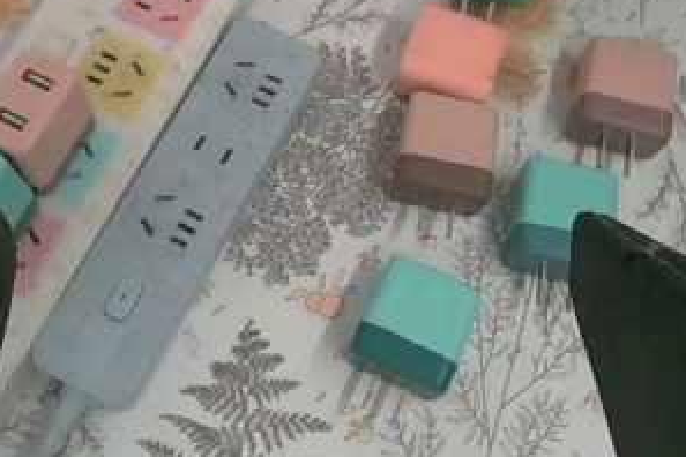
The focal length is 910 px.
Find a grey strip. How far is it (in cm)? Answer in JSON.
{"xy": [197, 146], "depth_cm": 38.2}
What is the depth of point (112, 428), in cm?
36.1
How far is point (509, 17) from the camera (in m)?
0.45
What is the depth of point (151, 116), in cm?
38.3
